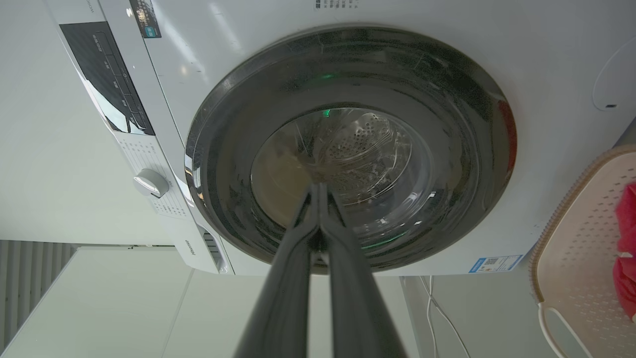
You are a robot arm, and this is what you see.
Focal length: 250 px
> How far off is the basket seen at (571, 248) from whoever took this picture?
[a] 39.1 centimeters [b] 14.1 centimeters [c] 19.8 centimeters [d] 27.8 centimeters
a
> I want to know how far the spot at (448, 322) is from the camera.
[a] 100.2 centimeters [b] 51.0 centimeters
a
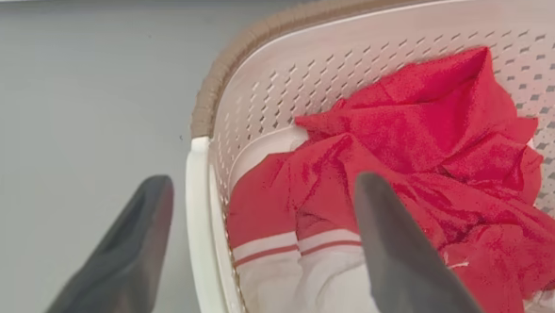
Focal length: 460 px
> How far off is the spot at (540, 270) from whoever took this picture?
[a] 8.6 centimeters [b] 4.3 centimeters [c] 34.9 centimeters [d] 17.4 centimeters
c
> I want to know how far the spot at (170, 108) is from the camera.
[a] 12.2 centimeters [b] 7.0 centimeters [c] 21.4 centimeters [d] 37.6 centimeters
d
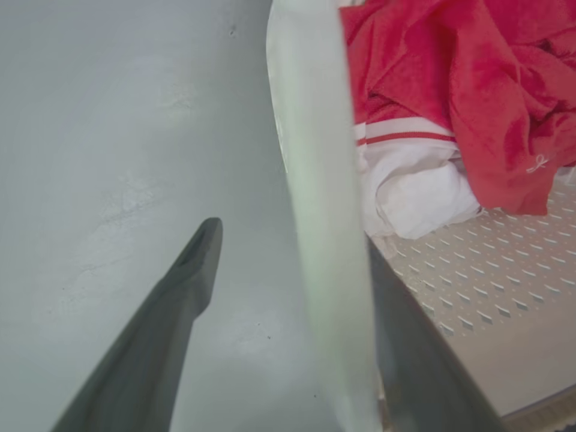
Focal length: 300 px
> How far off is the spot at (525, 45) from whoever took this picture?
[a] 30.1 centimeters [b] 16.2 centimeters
b
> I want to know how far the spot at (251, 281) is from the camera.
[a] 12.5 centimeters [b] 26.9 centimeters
b
